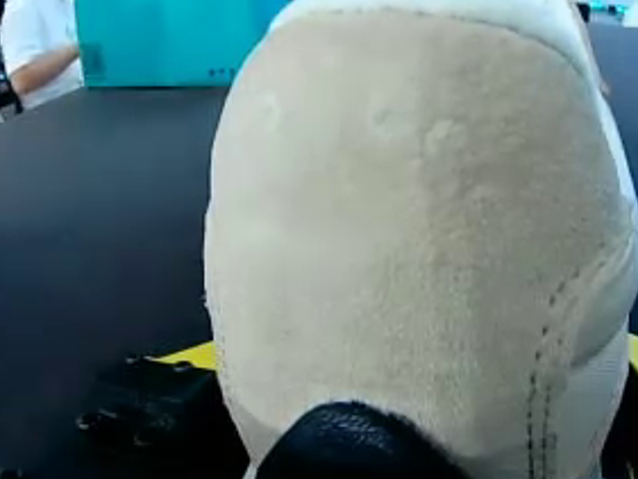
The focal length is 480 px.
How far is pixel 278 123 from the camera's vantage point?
0.063 meters

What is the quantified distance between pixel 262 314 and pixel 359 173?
0.025 m

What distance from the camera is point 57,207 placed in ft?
0.941

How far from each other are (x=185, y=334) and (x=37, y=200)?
19.6 centimetres

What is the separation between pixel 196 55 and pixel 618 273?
20.31 inches

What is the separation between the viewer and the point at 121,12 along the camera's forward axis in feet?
1.657

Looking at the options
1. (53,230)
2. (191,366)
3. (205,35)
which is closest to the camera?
(191,366)

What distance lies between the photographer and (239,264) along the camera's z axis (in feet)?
0.227

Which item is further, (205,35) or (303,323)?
(205,35)

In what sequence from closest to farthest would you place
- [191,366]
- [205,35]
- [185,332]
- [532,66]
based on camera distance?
[532,66], [191,366], [185,332], [205,35]

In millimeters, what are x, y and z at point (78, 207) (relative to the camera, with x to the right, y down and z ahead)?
(-158, -13, 284)

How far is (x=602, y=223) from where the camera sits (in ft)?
0.184

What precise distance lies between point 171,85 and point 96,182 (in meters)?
0.256

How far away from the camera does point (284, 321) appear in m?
0.065

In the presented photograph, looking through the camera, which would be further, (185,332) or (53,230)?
(53,230)

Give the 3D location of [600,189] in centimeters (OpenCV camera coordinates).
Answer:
(3.7, -0.6, 5.6)

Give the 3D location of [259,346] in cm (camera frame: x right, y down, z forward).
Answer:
(-0.9, 1.5, 6.9)

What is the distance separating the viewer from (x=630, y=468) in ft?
0.236

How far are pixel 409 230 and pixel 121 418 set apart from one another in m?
0.059

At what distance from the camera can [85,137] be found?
40.9 cm

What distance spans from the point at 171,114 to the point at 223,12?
0.404 feet

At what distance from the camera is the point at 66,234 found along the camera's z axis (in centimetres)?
25.6

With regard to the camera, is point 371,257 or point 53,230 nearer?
point 371,257
